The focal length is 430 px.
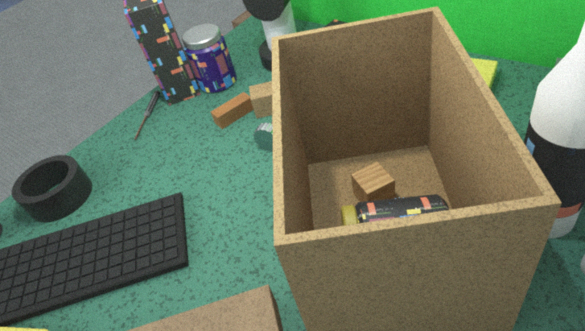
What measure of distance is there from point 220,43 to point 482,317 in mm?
622

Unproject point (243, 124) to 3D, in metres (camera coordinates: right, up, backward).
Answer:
(-0.087, 0.073, -0.772)

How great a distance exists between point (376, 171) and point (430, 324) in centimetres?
21.8

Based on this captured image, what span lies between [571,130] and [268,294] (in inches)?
13.59

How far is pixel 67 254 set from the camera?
24.20 inches

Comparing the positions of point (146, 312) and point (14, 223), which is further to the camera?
point (14, 223)

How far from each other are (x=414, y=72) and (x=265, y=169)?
26.8 centimetres

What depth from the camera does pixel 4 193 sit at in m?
2.230

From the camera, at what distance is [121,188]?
2.349 ft

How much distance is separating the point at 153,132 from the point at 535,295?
653 mm

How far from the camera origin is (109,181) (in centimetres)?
73.2

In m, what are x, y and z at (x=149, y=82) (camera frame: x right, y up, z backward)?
(-0.896, 0.520, -2.729)

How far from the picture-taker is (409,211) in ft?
1.476

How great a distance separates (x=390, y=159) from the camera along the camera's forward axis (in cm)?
64.3

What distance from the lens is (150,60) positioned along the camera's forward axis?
78.5cm

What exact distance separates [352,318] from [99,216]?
45.6 centimetres

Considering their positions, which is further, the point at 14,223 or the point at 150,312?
the point at 14,223

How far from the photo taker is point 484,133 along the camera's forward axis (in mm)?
395

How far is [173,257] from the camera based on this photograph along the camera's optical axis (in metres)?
0.577

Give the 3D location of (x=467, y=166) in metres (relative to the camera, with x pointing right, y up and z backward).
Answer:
(0.189, -0.001, -0.462)
